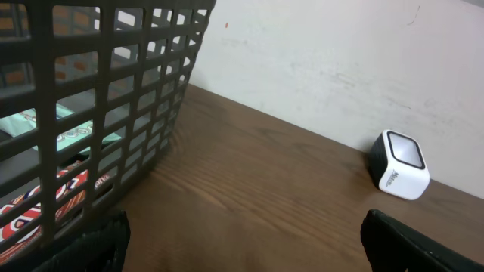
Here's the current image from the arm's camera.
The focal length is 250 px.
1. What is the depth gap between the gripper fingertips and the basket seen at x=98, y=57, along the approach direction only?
approximately 6.9 cm
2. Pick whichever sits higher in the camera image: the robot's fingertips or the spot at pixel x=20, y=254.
the robot's fingertips
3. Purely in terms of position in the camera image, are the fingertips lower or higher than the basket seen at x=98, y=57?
lower
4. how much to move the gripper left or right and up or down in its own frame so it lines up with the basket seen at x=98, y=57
left: 8.0 cm and up: 5.2 cm
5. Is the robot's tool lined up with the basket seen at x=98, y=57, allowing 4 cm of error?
nope
